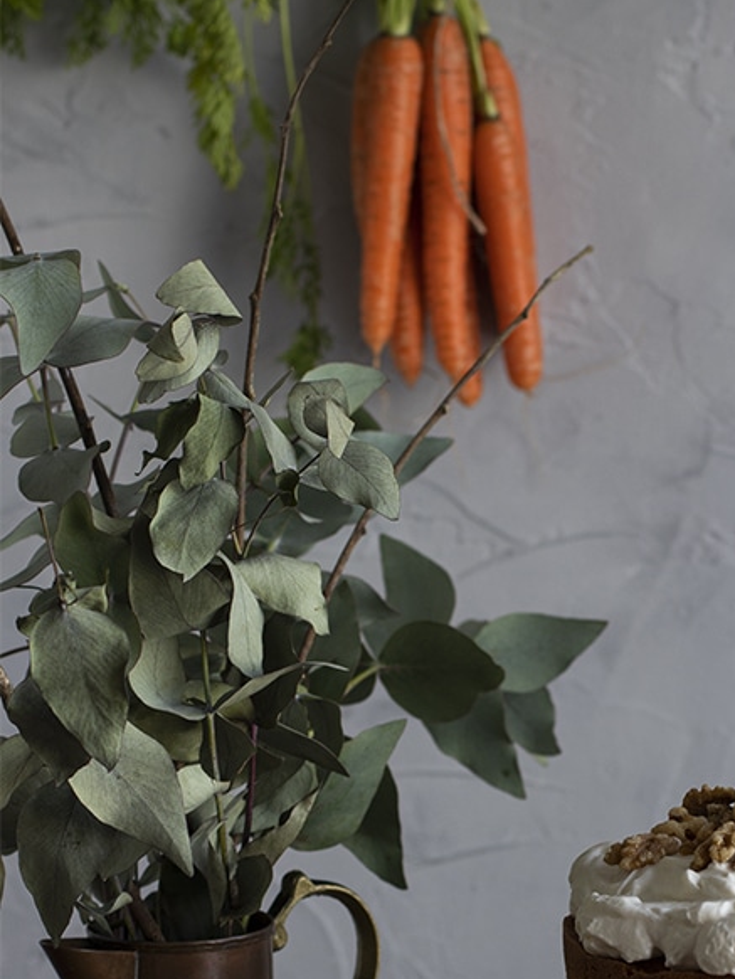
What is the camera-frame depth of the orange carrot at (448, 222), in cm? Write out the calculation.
Opposite edges: (443, 16), (451, 379)
Physical span across the line of sight ≈ 19.3 cm
Span in the image = √((451 - 443)² + (379 - 16)²) = 363 px
Focal length ≈ 4060 px
Depth = focal length × physical span / span in the image = 4060 × 19.3 / 363 = 215.9 cm
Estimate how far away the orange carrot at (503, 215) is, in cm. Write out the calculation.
Opposite edges: (488, 36), (521, 391)
Physical span across the line of sight ≈ 18.9 cm
Span in the image = √((521 - 488)² + (391 - 36)²) = 357 px
Depth = focal length × physical span / span in the image = 4060 × 18.9 / 357 = 214.9 cm
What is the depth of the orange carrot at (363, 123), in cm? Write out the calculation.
Opposite edges: (365, 46), (357, 221)
Physical span across the line of sight ≈ 9.2 cm
Span in the image = √((365 - 357)² + (221 - 46)²) = 175 px
Depth = focal length × physical span / span in the image = 4060 × 9.2 / 175 = 213.4 cm
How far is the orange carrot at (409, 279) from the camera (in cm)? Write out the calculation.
Opposite edges: (414, 195), (407, 385)
Physical span across the line of sight ≈ 10.2 cm
Span in the image = √((414 - 407)² + (385 - 195)²) = 190 px
Depth = focal length × physical span / span in the image = 4060 × 10.2 / 190 = 218.0 cm
